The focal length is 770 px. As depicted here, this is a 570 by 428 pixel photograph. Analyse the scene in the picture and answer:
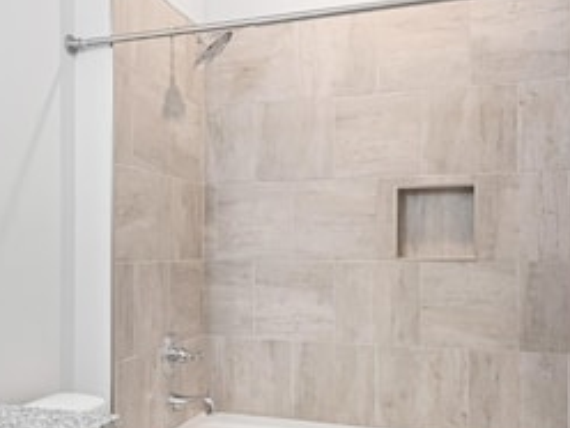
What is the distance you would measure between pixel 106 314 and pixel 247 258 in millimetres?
1021

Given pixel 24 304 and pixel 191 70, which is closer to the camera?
pixel 24 304

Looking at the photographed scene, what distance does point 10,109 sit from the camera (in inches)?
82.0

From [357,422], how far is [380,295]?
0.52m

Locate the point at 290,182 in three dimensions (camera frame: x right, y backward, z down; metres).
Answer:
(0.01, -3.27, -0.12)

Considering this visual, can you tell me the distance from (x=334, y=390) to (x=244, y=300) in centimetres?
53

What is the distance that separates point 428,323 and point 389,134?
29.6 inches

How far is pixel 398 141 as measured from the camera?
319cm

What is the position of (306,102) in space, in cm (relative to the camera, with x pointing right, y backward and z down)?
(7, -328, -44)

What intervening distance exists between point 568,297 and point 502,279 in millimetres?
233

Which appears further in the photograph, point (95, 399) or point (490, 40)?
point (490, 40)

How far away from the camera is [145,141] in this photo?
9.06 ft

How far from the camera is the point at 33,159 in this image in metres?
2.18

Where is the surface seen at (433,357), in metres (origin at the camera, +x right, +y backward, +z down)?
(0.57, -3.11, 0.57)

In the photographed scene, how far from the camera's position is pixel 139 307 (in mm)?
2620

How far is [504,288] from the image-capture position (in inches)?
121

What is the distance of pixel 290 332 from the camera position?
127 inches

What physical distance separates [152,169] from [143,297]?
1.56ft

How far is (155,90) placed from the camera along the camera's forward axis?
2.86 metres

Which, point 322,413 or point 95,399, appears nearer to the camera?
point 95,399

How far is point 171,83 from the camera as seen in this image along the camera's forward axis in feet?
9.89
